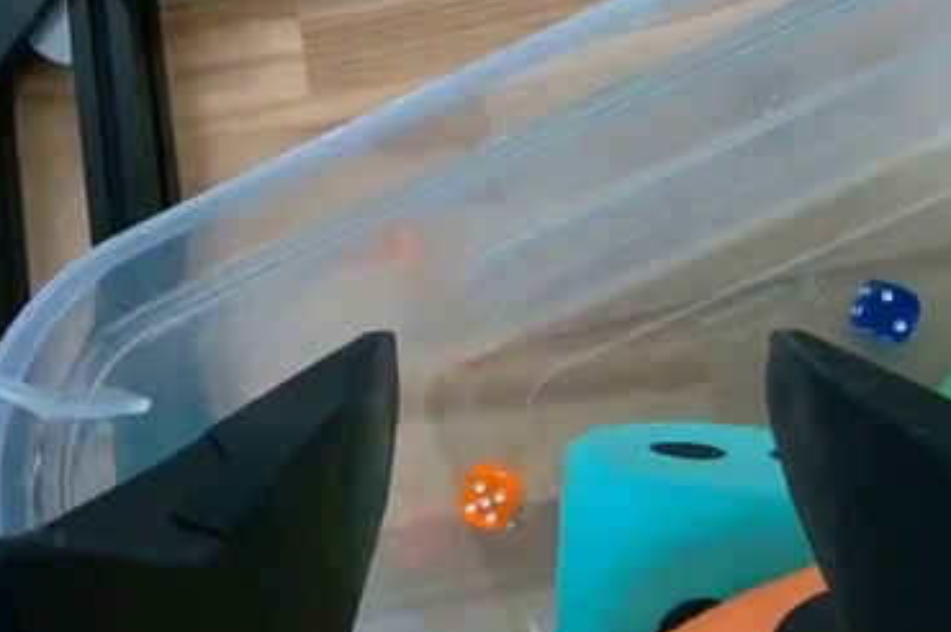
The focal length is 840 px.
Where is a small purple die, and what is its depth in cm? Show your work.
Position in the image: (885, 309)
Edge pixels: (855, 301), (916, 321)
Size in pixels = √((916 − 855)² + (321 − 301)²) = 64 px
Physical size ≈ 1.7 cm
Depth = focal length × physical size / size in pixels = 840 × 1.7 / 64 = 22.3 cm
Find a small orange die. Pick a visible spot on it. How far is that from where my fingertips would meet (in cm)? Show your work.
Where the fingertips would meet: at (590, 361), depth ≈ 11.0 cm
Small orange die: at (492, 494), depth ≈ 24.1 cm
Forward = object depth − fingertip depth = 24.1 − 11.0 = 13.1 cm
Right of the fingertips ≈ -1.6 cm
Down from the fingertips ≈ 6.2 cm
Straight-line distance = √(forward² + right² + down²) = √(13.1² + (-1.6)² + 6.2²) = 14.6 cm
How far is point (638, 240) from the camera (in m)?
0.247
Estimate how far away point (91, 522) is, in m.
0.059
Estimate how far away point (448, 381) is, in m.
0.248
